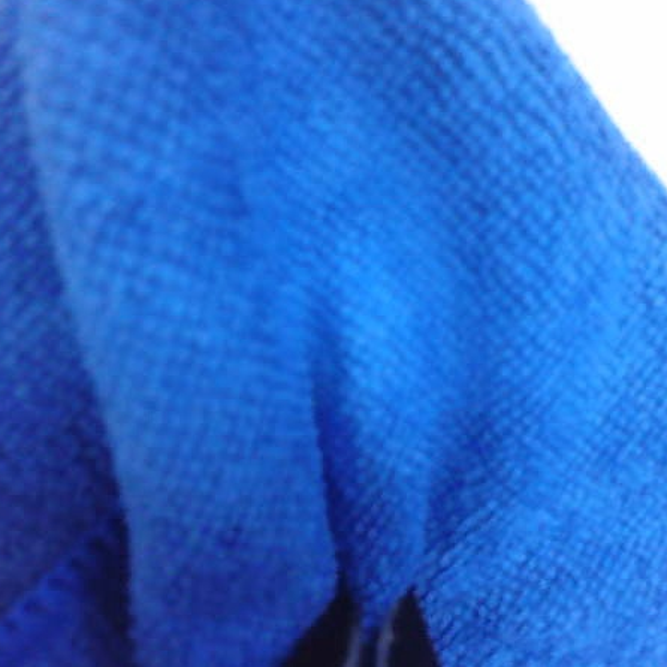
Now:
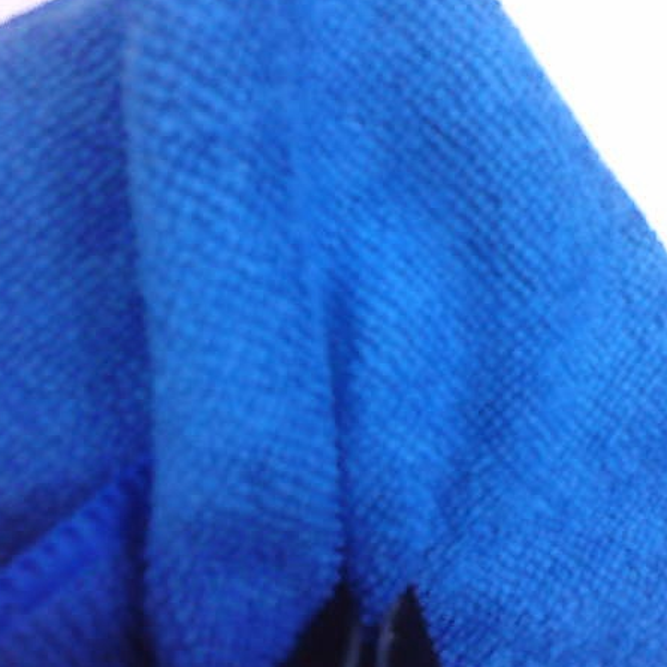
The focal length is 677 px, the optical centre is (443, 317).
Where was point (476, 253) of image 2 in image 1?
moved
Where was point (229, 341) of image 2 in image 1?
moved
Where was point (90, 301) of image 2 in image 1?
moved
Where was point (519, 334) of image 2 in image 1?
moved
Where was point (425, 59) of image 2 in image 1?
moved
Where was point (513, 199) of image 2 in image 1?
moved
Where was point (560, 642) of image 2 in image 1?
moved
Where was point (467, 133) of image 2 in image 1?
moved
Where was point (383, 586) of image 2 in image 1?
moved
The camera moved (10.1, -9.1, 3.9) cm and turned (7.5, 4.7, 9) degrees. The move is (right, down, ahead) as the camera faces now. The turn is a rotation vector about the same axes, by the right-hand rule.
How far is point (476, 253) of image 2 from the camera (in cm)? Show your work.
Same point in image 1: it moved, so can't triangulate
Depth ≈ 8.8 cm
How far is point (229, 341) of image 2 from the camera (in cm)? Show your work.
Same point in image 1: it moved, so can't triangulate
Depth ≈ 7.5 cm
